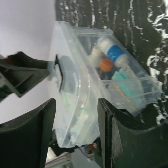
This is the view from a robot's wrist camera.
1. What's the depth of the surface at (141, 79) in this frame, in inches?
About 9.0 in.
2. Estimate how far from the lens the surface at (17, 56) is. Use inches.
About 14.6 in.
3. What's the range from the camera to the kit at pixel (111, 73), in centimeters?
About 29.4 cm.
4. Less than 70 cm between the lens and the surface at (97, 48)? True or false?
True.
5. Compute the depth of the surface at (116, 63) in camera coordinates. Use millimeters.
About 278 mm.
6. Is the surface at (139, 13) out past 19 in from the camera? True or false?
False.
